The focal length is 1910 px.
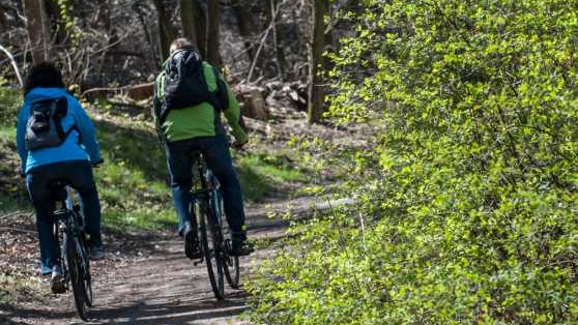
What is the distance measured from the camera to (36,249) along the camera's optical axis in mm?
22372

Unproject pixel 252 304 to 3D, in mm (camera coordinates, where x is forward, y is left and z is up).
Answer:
(11317, 218, -843)

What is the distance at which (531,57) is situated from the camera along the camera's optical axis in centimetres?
962

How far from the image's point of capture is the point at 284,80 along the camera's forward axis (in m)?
60.0

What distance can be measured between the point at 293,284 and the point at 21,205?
16458mm

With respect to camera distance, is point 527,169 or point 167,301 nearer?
point 527,169

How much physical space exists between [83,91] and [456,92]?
3259 cm

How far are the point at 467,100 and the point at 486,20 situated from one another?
0.86 meters

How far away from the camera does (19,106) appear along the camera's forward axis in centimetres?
3467

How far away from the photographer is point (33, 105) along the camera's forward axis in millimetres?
15939

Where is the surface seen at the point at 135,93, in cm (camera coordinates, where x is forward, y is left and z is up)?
(4662, 375, 168)

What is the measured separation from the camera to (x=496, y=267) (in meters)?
8.88

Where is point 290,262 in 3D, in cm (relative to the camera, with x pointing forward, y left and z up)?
(1098, -1, -57)

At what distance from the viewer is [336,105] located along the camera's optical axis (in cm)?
1293

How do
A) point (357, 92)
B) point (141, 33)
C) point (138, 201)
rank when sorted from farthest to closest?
point (141, 33)
point (138, 201)
point (357, 92)

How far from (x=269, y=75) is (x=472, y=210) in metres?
57.5

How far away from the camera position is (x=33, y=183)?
51.3 ft

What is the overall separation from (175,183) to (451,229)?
7769 mm

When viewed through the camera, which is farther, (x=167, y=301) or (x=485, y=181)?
(x=167, y=301)

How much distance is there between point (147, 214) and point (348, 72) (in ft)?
51.9

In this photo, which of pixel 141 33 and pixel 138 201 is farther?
pixel 141 33

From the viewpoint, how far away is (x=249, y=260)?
21010mm

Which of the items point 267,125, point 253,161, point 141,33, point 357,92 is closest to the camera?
point 357,92
